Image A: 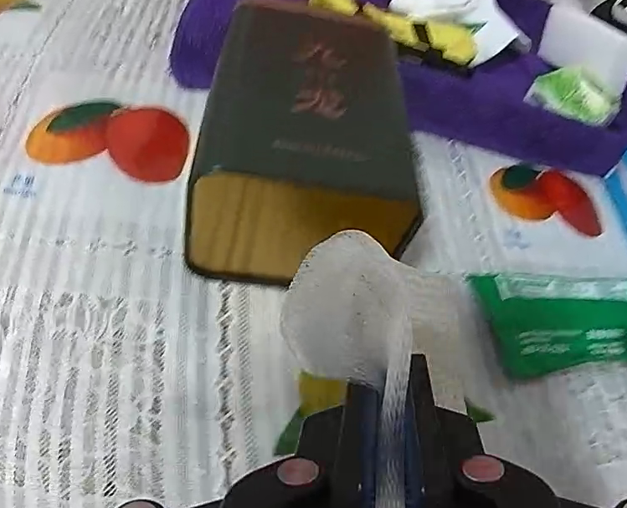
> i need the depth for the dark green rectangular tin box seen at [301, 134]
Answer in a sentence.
Its depth is about 16.9 cm.
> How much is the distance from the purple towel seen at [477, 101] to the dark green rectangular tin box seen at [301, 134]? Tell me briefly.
Looks like 14.5 cm.
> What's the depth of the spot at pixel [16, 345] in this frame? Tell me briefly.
Somewhere near 16.5 cm.
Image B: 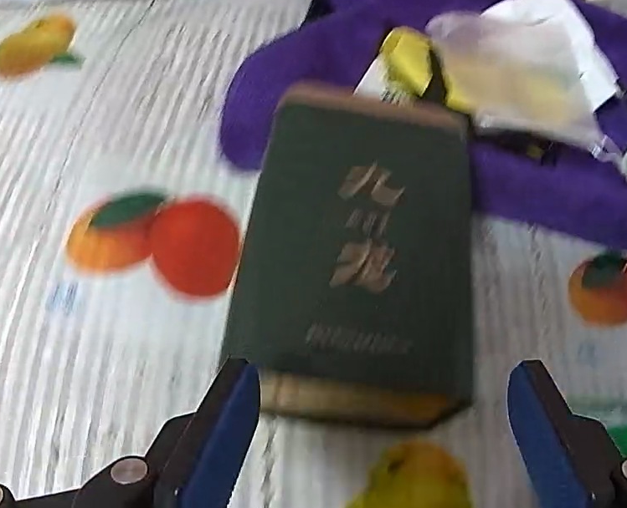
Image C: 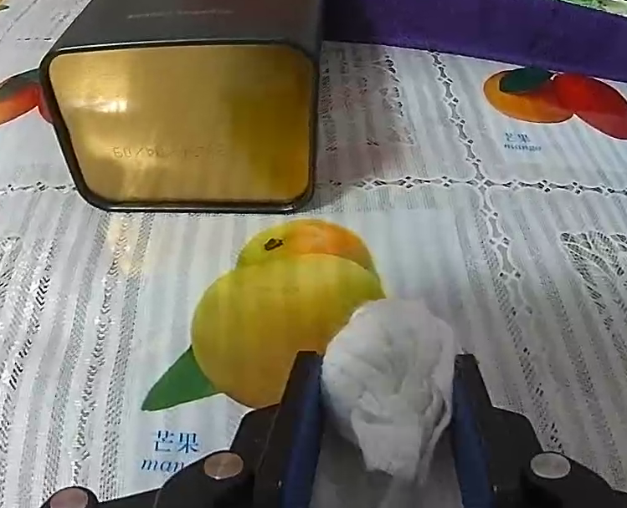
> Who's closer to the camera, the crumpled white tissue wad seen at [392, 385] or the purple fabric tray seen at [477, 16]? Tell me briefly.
The crumpled white tissue wad, I think.
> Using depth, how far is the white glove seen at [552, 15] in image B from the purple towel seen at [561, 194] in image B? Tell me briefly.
Just about 14.9 cm.
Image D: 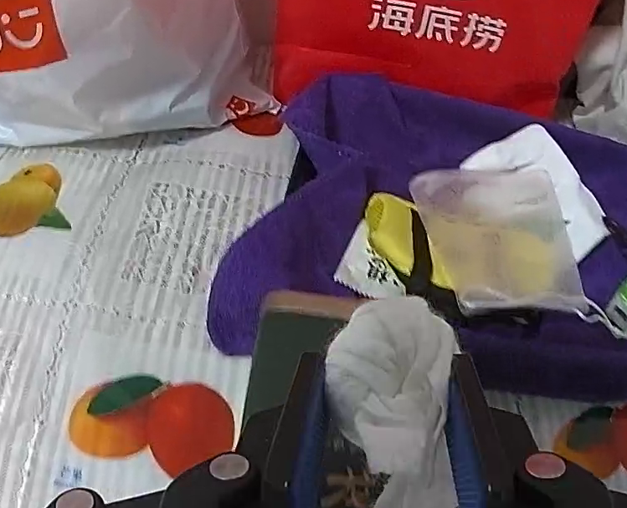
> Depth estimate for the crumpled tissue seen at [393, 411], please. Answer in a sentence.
Its depth is about 10.6 cm.
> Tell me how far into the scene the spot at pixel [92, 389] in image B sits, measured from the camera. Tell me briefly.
Roughly 19.3 cm from the viewpoint.
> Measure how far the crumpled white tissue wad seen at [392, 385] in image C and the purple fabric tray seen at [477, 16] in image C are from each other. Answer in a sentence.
It comes to 19.2 cm.
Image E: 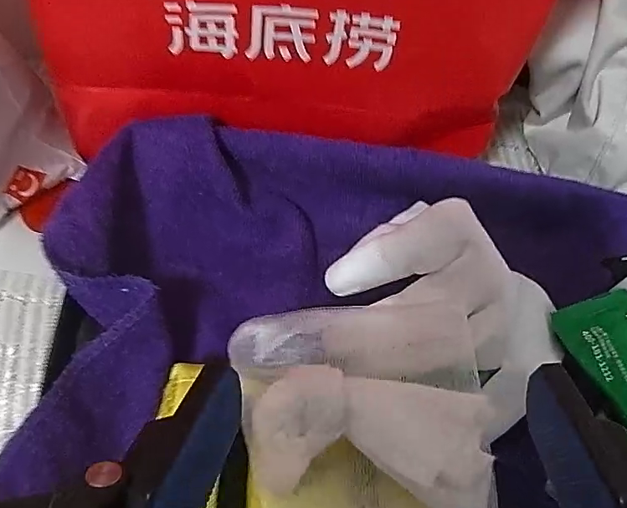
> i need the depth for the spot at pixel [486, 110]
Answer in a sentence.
The spot at pixel [486, 110] sits about 23.0 cm away.
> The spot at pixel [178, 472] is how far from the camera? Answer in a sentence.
That's 8.2 cm.
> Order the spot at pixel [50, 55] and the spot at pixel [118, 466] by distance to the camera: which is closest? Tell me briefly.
The spot at pixel [118, 466], it seems.
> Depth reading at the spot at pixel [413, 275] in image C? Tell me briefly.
Looks like 15.0 cm.
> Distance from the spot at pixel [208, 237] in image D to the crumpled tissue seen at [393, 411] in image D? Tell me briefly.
Close to 21.8 cm.
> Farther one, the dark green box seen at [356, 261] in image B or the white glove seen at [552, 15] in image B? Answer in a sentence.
The white glove sits farther back.
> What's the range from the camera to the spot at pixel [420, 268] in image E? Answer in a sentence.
Its depth is about 20.6 cm.
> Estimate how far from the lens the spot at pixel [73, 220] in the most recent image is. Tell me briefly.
Looks like 20.0 cm.
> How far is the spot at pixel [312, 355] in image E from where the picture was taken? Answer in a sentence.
It's about 18.5 cm away.
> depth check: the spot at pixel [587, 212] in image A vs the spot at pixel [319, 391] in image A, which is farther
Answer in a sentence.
The farther one is the spot at pixel [587, 212] in image A.
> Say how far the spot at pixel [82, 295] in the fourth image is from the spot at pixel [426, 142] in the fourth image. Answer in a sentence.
My estimate is 25.5 cm.
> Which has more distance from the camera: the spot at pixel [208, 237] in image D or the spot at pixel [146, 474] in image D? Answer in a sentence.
The spot at pixel [208, 237] in image D is farther.
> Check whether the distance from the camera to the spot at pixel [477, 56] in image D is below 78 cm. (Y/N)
Y
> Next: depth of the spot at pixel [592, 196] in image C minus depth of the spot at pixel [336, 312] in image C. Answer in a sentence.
I'd say 3.3 cm.
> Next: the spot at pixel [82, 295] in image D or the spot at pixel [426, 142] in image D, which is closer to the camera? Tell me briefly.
The spot at pixel [82, 295] in image D, I think.
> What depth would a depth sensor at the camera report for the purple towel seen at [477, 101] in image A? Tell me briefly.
Roughly 26.8 cm.
